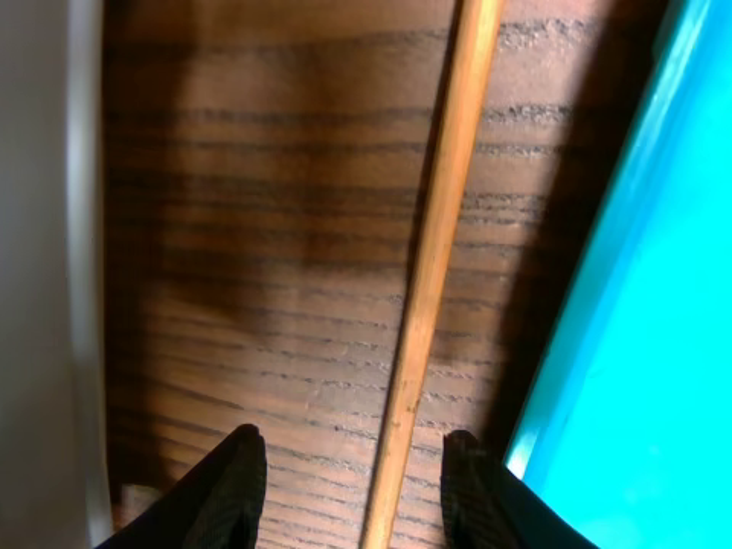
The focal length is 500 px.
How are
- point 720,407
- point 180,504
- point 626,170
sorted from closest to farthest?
point 180,504, point 626,170, point 720,407

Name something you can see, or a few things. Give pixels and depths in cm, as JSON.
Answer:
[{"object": "chopstick", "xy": [430, 261], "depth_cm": 10.4}]

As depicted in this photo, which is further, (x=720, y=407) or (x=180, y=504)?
(x=720, y=407)

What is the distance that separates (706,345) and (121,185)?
0.128 m

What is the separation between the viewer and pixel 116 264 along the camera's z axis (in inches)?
4.30

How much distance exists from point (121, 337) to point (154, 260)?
0.073 ft

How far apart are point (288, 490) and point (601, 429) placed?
78mm

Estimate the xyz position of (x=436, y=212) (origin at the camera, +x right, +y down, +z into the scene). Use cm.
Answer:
(1.4, -1.2, 10.0)

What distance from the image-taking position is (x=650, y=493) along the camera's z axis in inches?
4.68

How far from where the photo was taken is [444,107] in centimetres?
9.5

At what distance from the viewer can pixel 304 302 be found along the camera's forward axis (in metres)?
0.110

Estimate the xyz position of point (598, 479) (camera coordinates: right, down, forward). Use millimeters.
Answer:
(55, 49, 118)

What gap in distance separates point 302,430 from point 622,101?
3.91 inches

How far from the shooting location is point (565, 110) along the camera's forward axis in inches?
3.75

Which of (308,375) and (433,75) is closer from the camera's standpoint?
(433,75)

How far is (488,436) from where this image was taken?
0.119 metres

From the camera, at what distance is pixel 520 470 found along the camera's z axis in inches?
4.38

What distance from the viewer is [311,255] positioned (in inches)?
4.20
